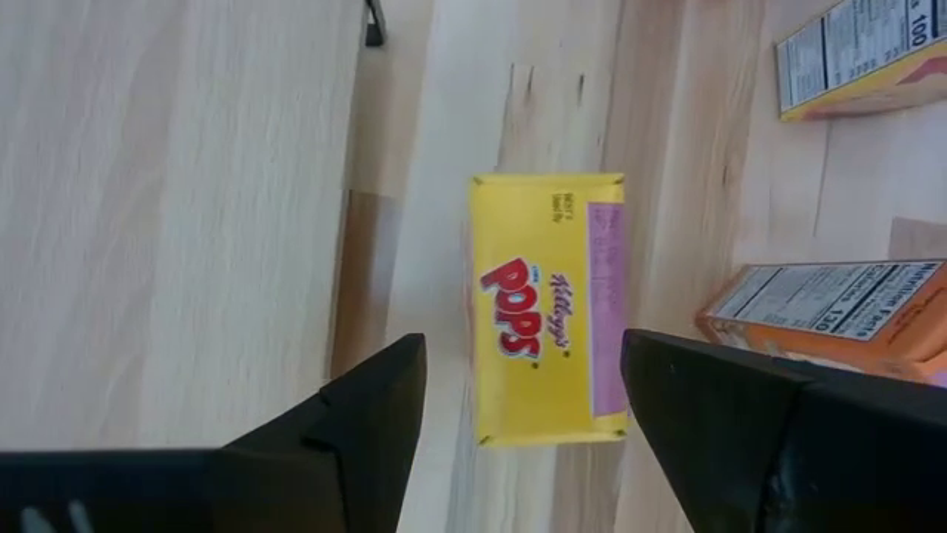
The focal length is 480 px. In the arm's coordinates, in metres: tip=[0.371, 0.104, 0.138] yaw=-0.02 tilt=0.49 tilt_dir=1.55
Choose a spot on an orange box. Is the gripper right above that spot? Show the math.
Orange box: pixel (847, 316)
Where the gripper would land: (518, 354)
Error right in the image ≈ 0.117 m
Error up in the image ≈ 0.011 m
Image right, in the arm's axes = (cos(yaw), sin(yaw)) = (cos(-0.02), sin(-0.02)) = (1.000, -0.020)
Image up, in the arm's axes = (-sin(yaw), cos(yaw)) = (0.020, 1.000)
Move = error right × image right + error up × image up = 0.117 × (1.000, -0.020) + 0.011 × (0.020, 1.000) = (0.117, 0.009) m
New position = tip + move = (0.371, 0.104) + (0.117, 0.009) = (0.488, 0.113) m
Length of the move = √(0.117² + 0.009²) = 0.117 m
Lined up (within 0.02 m)? 0.117 ≥ 0.02, so no
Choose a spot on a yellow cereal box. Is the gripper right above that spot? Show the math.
Yellow cereal box: pixel (548, 224)
Where the gripper would land: (518, 354)
Error right in the image ≈ 0.007 m
Error up in the image ≈ 0.032 m
Image right, in the arm's axes = (cos(yaw), sin(yaw)) = (cos(-0.02), sin(-0.02)) = (1.000, -0.020)
Image up, in the arm's axes = (-sin(yaw), cos(yaw)) = (0.020, 1.000)
Move = error right × image right + error up × image up = 0.007 × (1.000, -0.020) + 0.032 × (0.020, 1.000) = (0.008, 0.032) m
New position = tip + move = (0.371, 0.104) + (0.008, 0.032) = (0.379, 0.136) m
Length of the move = √(0.008² + 0.032²) = 0.033 m
Lined up (within 0.02 m)? 0.033 ≥ 0.02, so no
